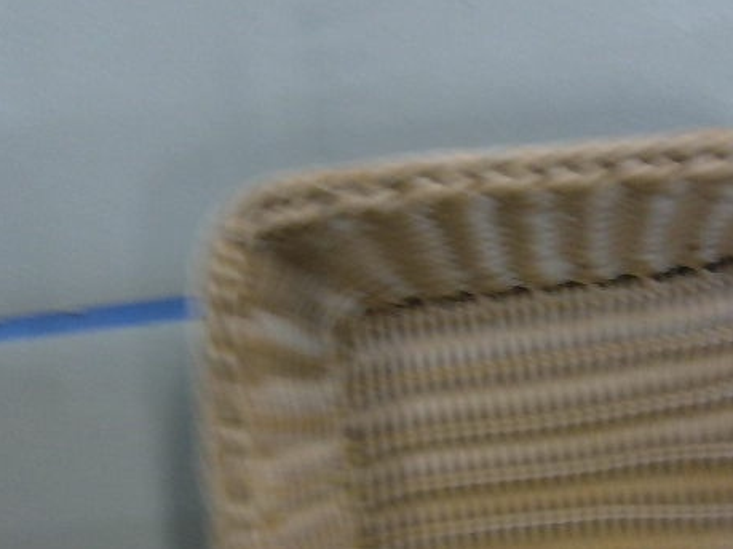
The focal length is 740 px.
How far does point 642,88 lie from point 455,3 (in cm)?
8.4

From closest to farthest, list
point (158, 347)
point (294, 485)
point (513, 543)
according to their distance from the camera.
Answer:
1. point (294, 485)
2. point (513, 543)
3. point (158, 347)

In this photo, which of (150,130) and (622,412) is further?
(150,130)

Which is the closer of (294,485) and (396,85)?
(294,485)

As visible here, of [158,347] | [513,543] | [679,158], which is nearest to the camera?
[679,158]

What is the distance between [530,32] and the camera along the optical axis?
12.02 inches

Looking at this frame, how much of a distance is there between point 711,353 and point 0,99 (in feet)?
1.00

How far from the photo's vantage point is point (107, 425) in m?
0.30

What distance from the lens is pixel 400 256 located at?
26.4cm

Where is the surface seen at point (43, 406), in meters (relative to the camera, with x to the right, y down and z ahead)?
(-0.130, 0.053, 0.305)

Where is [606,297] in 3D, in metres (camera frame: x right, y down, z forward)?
(0.093, 0.009, 0.285)

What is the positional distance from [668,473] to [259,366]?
6.30 inches

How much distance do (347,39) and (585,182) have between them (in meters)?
0.13

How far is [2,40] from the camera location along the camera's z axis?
0.32 meters

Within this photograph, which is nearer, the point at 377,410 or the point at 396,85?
the point at 377,410

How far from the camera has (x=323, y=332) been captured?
28.5 centimetres

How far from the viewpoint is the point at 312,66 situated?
311 mm

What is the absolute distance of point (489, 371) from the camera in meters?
0.28

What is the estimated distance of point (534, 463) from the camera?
28.1 centimetres

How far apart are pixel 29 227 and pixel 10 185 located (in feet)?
0.06

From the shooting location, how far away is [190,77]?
1.032 ft

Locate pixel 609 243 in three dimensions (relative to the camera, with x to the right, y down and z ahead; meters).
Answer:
(0.087, -0.011, 0.264)

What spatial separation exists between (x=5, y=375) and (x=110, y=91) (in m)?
0.12
